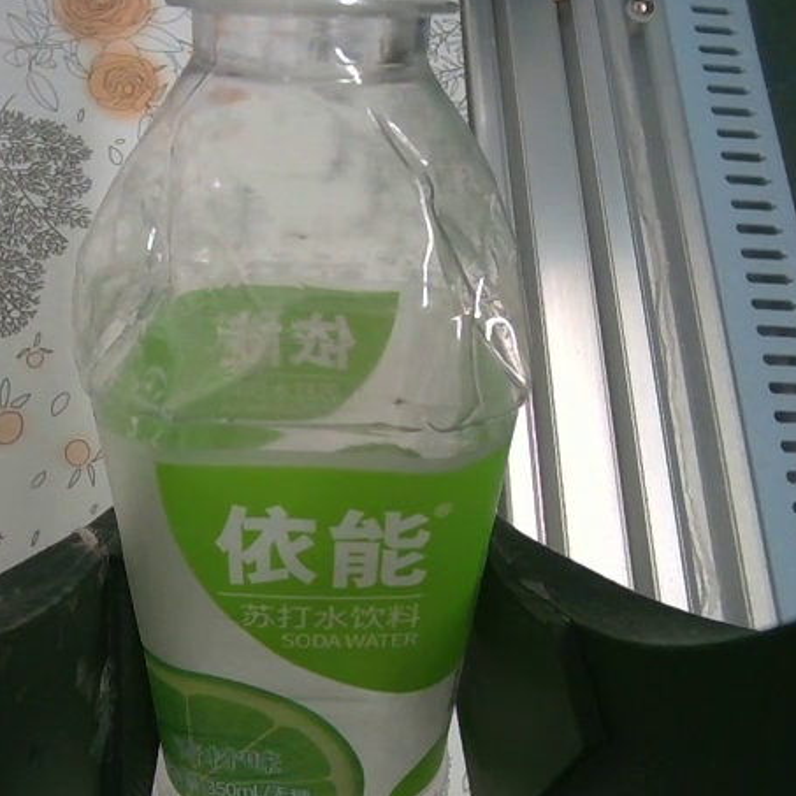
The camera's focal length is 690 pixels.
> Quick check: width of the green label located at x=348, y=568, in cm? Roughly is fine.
4
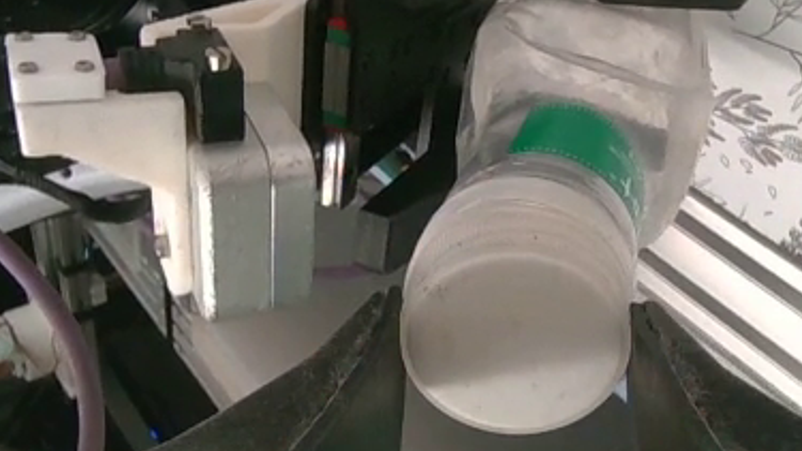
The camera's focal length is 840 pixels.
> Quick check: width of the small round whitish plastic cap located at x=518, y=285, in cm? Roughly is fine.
4
